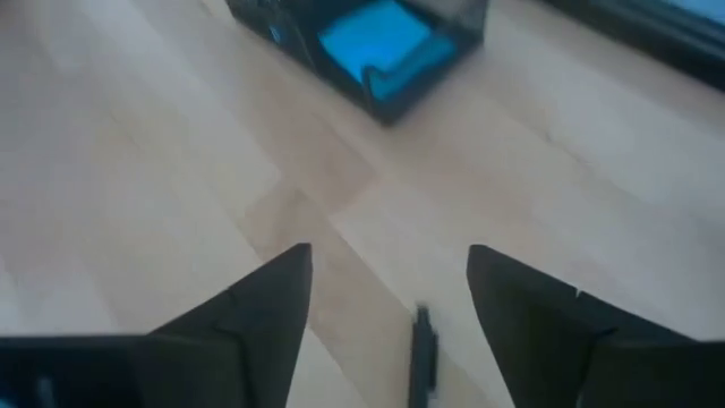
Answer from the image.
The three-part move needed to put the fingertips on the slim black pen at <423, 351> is 2.1 cm to the right, 8.3 cm down and 5.5 cm forward.
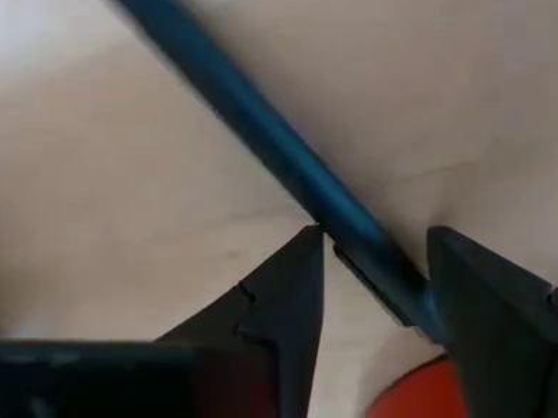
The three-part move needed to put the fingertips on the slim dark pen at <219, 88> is 3.1 cm to the left, 3.8 cm up and 0.3 cm back.
